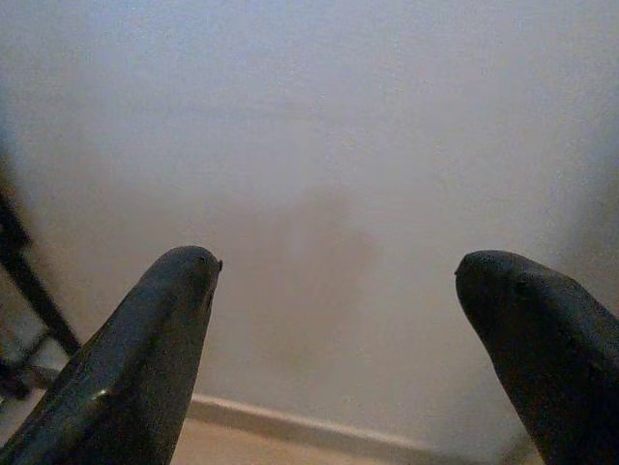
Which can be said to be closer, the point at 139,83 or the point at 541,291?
the point at 541,291

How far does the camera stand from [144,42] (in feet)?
1.055

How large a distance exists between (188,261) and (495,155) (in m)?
0.301

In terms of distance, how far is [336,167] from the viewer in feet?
1.180

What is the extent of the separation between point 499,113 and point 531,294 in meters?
0.270

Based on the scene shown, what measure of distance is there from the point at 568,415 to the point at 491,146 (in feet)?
0.952

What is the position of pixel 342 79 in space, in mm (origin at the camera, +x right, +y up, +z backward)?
(26, 119, -309)

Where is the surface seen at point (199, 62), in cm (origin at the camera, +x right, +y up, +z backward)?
(-9.2, 13.9, -32.4)

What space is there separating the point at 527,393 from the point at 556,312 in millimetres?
20

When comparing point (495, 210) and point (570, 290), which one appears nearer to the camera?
point (570, 290)

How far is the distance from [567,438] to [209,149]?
1.181ft

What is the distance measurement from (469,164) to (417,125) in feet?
0.186

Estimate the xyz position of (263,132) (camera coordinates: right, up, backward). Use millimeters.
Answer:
(-42, 89, -353)

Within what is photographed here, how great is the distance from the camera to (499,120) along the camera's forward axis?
0.995ft

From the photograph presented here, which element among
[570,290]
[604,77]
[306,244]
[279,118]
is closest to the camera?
[570,290]

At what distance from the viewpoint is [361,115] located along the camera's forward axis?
32.4cm

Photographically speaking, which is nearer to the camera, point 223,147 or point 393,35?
point 393,35

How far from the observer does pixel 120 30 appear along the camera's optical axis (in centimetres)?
32.0

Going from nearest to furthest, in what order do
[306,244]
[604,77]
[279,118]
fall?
[604,77] < [279,118] < [306,244]

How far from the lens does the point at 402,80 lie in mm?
300

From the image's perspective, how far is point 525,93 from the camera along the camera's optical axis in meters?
0.287

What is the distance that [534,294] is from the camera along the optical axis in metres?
0.073

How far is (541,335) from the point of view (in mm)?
70
